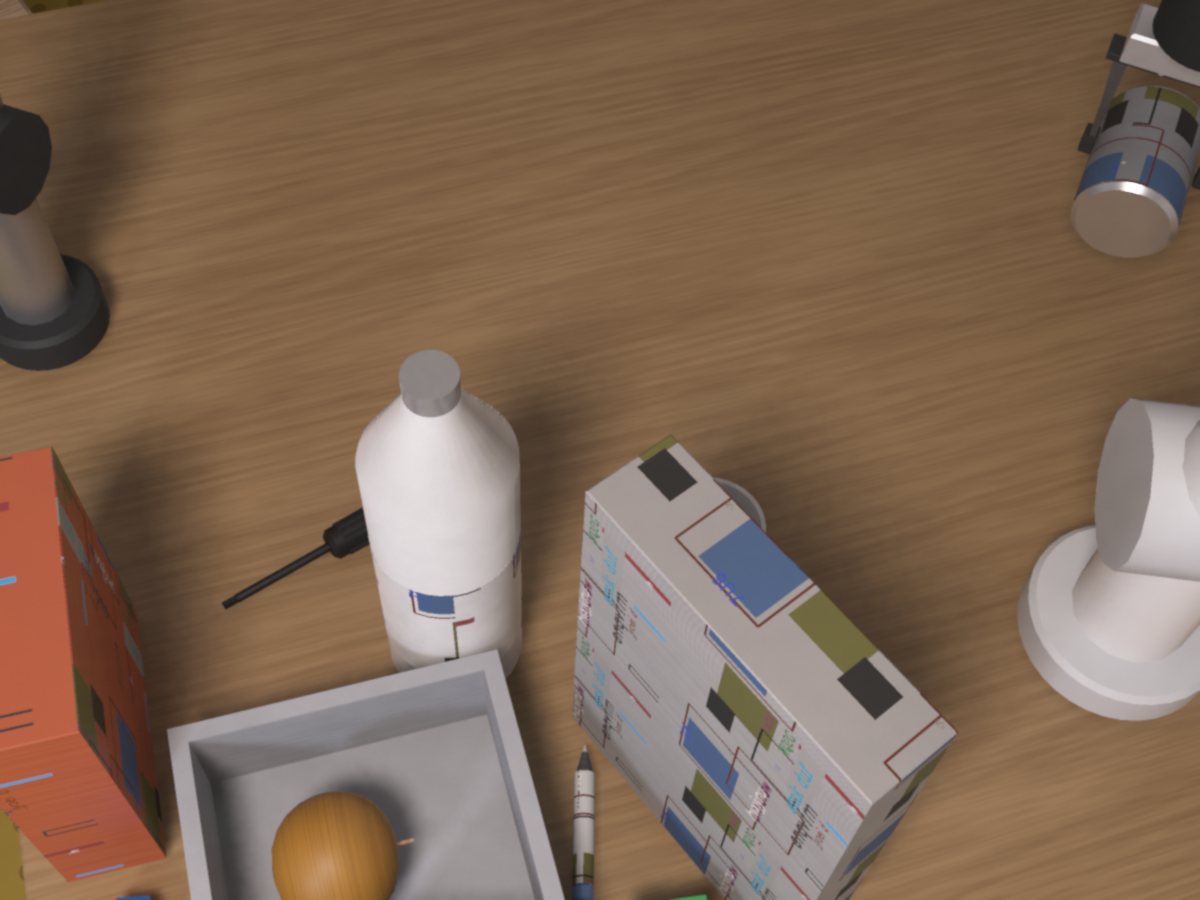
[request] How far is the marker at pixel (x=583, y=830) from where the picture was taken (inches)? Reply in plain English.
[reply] I'd say 36.5 inches.
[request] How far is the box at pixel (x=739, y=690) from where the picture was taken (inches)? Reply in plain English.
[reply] I'd say 28.0 inches.
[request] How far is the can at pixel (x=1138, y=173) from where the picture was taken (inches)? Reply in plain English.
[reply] I'd say 41.2 inches.
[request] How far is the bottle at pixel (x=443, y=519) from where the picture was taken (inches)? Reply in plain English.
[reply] I'd say 30.8 inches.
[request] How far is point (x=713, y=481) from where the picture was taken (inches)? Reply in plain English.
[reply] I'd say 29.1 inches.
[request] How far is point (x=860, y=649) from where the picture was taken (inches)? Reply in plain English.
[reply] I'd say 27.3 inches.
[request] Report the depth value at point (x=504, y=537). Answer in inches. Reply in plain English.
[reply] 32.8 inches, roughly.
